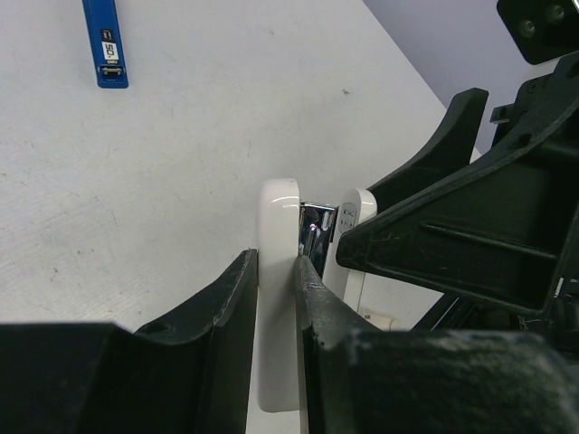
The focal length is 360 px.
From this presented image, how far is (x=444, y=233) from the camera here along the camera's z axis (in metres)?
0.14

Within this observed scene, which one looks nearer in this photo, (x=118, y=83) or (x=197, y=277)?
(x=197, y=277)

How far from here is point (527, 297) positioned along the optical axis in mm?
137

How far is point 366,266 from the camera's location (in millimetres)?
142

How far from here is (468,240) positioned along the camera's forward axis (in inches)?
5.51

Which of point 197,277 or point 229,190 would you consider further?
point 229,190

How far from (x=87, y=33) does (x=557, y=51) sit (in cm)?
45.9

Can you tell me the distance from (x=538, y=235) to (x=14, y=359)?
163 mm

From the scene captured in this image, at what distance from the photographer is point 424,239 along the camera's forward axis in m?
0.14

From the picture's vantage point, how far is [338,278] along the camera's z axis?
0.526 feet

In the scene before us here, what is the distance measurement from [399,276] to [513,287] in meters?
0.05

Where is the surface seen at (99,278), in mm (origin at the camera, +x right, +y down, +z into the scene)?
(-175, 53, 327)

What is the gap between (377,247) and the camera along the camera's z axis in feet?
0.46

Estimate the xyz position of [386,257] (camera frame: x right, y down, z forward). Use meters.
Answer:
(0.040, 0.014, 0.142)

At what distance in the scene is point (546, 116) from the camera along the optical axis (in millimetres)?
129

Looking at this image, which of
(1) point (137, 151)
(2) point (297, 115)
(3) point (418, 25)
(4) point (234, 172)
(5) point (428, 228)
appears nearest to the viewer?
(5) point (428, 228)

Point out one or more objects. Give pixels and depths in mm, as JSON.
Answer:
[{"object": "shiny metal rail", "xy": [314, 228], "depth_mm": 158}]
